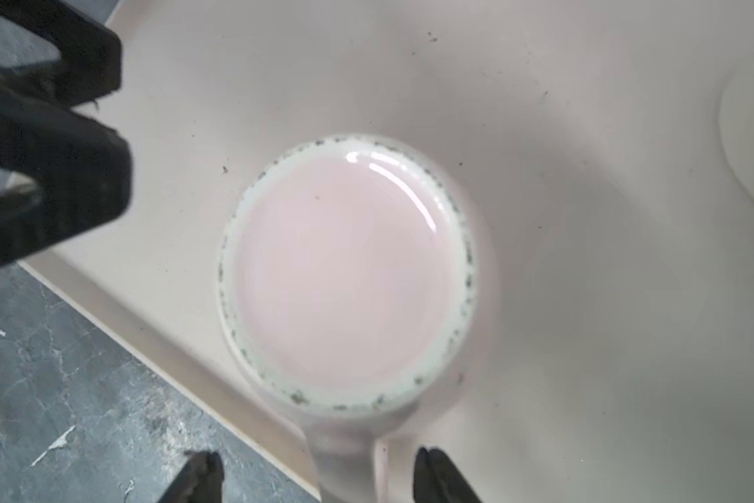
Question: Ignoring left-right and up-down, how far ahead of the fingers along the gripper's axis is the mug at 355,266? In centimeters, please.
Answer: 1.3 centimeters

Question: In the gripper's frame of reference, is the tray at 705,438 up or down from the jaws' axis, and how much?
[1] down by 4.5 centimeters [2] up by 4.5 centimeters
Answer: 1

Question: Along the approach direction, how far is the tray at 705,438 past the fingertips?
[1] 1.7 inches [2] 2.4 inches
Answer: 1

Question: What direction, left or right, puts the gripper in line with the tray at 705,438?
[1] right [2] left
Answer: 1

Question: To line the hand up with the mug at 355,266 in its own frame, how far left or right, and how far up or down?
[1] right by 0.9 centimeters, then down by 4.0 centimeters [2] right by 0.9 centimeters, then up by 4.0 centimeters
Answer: 2

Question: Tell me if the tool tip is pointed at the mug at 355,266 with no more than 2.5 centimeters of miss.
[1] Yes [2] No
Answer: 2

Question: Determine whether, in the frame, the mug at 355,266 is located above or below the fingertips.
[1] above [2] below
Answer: 1

